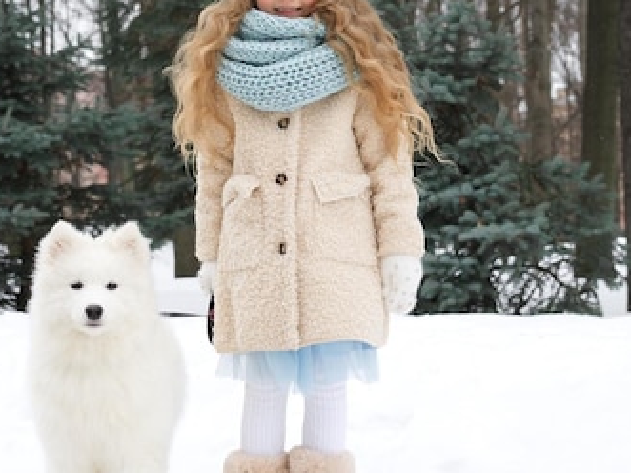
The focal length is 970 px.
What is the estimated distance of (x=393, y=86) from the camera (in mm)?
3609

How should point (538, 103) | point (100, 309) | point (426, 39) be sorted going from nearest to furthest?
point (100, 309)
point (426, 39)
point (538, 103)

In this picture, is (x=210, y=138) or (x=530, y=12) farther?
(x=530, y=12)

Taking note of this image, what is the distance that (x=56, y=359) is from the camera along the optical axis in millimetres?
3313

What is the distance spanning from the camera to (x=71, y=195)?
964cm

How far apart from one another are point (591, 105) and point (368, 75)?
27.3 ft

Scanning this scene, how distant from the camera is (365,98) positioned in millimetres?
3661

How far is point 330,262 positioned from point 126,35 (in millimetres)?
8760

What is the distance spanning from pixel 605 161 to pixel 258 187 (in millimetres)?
8464

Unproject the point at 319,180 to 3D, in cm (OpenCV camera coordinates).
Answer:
(1, -20, 352)

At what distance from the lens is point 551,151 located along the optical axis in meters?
16.0

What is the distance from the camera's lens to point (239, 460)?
3.66 metres

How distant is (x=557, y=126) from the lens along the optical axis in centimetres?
2846

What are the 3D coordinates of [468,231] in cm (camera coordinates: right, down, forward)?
(119, -4, 767)

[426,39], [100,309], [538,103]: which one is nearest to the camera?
[100,309]

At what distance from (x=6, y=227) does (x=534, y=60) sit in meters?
10.7

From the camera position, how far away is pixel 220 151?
12.3ft

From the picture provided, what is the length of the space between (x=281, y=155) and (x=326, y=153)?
172 mm

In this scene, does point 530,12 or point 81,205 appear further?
point 530,12

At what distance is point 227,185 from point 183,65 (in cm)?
60

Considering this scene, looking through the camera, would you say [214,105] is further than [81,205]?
No

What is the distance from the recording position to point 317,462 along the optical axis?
3.60m

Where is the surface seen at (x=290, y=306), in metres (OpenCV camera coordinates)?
(-0.09, 0.25, 3.44)
